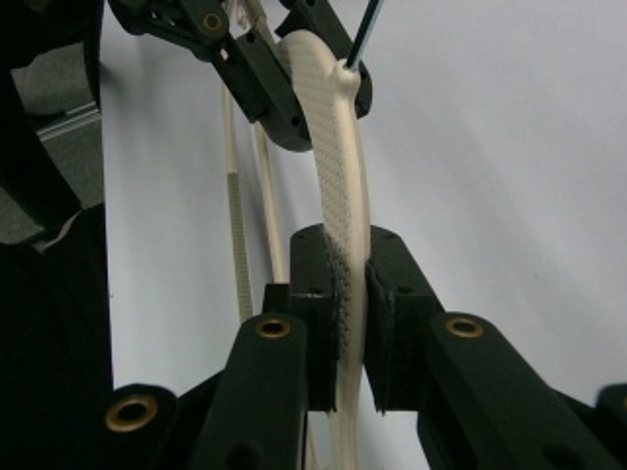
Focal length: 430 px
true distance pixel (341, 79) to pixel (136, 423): 70 mm.
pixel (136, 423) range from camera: 55 mm.
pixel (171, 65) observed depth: 305 mm.
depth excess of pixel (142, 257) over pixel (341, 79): 141 mm.
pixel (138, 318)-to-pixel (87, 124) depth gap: 1202 mm.
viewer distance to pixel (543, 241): 192 mm.
